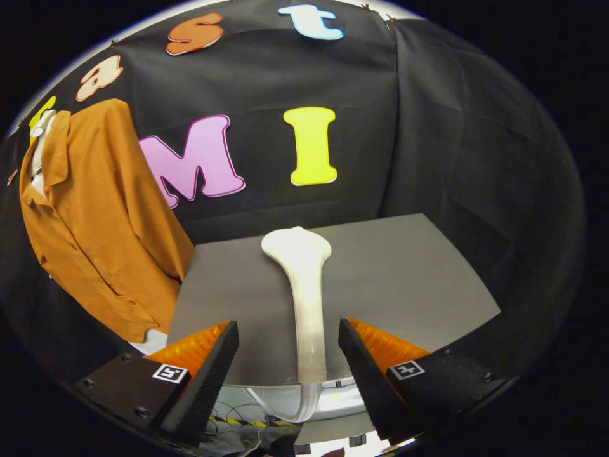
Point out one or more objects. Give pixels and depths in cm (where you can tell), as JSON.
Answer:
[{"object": "white hanger", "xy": [40, 136]}, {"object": "white garment steamer", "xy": [303, 298], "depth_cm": 24.1}, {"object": "gray desk", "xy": [417, 279], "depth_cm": 30.0}, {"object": "orange shirt", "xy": [94, 216]}]

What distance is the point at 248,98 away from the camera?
47.7 cm

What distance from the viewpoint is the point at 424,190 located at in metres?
0.696

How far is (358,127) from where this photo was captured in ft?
2.015

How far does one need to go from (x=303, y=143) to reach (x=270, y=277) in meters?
0.493

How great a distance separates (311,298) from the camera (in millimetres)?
242

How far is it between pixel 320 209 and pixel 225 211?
35.0 centimetres

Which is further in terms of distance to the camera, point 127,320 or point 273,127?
point 273,127

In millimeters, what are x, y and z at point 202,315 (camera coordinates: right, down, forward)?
(-156, 153, 265)

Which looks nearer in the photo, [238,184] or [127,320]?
[127,320]

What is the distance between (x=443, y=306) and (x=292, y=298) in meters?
0.244

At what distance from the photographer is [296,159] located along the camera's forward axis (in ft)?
2.095

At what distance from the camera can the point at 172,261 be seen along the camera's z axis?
1.022ft

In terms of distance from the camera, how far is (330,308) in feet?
0.900

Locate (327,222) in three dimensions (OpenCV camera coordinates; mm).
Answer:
(90, -28, 828)

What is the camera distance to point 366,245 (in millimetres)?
374

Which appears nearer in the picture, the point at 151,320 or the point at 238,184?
the point at 151,320

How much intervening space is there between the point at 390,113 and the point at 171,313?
92.9cm
